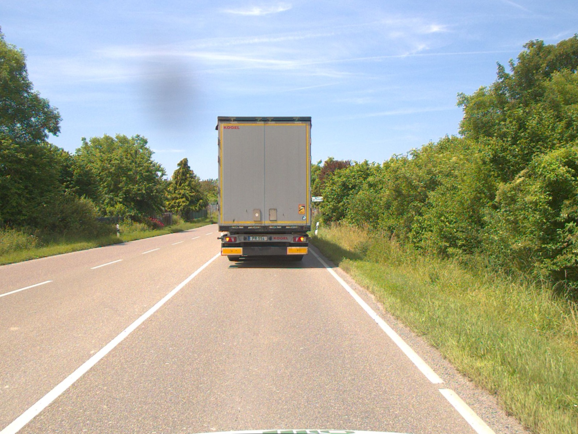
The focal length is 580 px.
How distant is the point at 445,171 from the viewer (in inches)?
842

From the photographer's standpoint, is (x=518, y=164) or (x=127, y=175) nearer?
(x=518, y=164)

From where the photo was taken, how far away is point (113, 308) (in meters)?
9.41

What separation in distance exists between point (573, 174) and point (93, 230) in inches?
1118

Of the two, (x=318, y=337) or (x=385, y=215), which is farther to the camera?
(x=385, y=215)

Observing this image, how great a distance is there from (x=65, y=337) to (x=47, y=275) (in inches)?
331

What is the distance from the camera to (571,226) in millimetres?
10053

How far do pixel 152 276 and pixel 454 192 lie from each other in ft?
31.6

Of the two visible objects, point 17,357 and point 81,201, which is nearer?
point 17,357

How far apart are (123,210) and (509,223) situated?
35.9 metres

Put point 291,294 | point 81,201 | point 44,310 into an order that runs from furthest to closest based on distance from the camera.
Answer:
point 81,201, point 291,294, point 44,310

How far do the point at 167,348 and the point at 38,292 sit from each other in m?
5.88

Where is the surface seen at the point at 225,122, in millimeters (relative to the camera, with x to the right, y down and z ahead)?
(-1691, -2375, 15420)

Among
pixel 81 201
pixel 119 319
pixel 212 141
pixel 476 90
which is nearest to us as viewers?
pixel 119 319

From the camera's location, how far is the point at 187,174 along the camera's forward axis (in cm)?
7168

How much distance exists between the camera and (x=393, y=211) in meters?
25.6

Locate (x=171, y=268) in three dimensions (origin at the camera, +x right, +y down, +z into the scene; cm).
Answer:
(-330, 136, 1626)

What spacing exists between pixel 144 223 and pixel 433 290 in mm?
39403

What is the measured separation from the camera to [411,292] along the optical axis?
9.50 m

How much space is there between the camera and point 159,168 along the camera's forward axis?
48.8m

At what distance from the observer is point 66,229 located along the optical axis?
32.7 metres

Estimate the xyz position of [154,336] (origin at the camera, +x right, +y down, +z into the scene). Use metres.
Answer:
(-1.65, 1.40, 7.13)

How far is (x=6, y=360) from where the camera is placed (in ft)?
19.8
